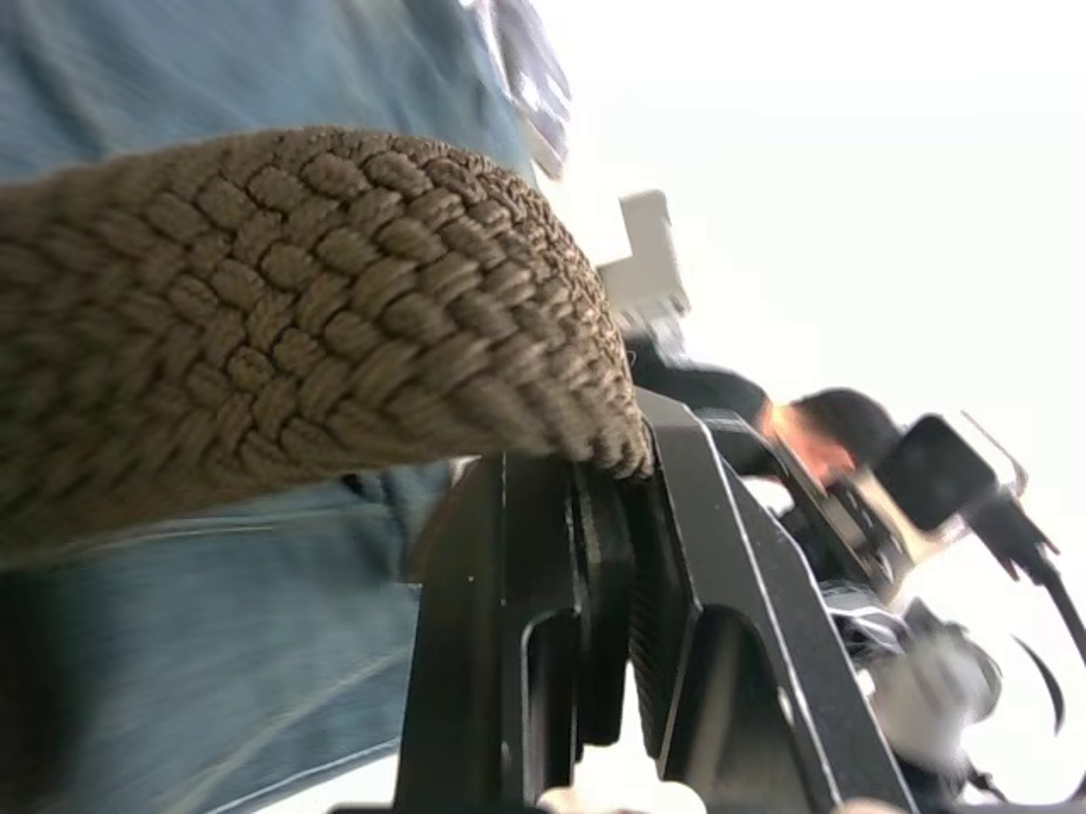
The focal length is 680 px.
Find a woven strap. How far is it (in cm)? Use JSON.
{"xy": [265, 312], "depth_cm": 6.0}
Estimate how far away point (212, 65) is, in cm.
19.4
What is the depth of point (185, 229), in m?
0.061
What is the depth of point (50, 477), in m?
0.065
